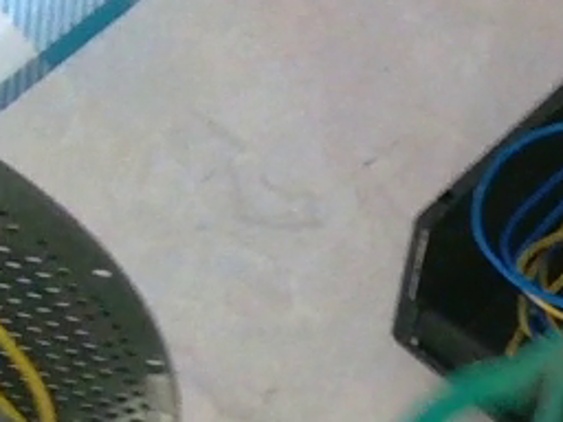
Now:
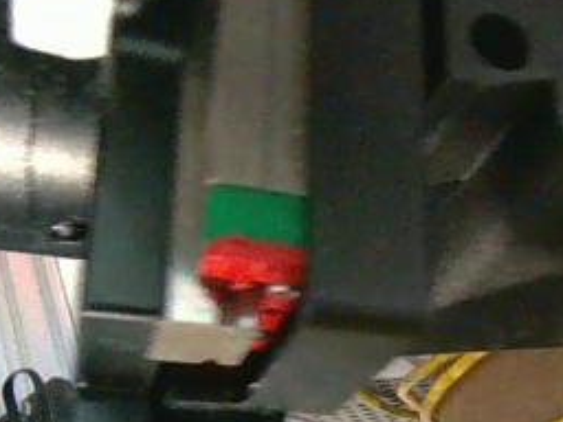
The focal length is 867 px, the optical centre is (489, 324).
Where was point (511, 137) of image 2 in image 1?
out of view
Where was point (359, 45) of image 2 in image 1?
out of view
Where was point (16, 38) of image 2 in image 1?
out of view
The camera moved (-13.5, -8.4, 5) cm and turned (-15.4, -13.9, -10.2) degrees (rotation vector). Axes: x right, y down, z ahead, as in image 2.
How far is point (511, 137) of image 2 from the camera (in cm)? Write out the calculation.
In image 1: out of view, so can't triangulate
Depth by eye ≈ 8.1 cm
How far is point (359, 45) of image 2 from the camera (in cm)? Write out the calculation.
In image 1: out of view, so can't triangulate
Depth by eye ≈ 6.3 cm
